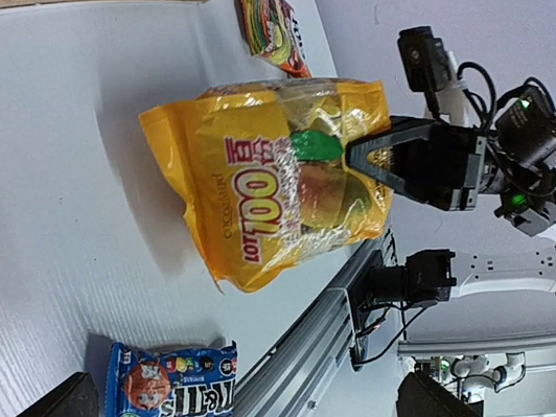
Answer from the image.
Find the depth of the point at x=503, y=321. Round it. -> Roughly 68 cm.
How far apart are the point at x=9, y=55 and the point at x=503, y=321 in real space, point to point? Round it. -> Roughly 92 cm.
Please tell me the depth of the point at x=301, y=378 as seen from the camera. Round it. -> Roughly 37 cm.
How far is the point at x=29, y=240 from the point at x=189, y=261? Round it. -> Roughly 13 cm.
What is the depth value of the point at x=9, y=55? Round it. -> Roughly 15 cm.
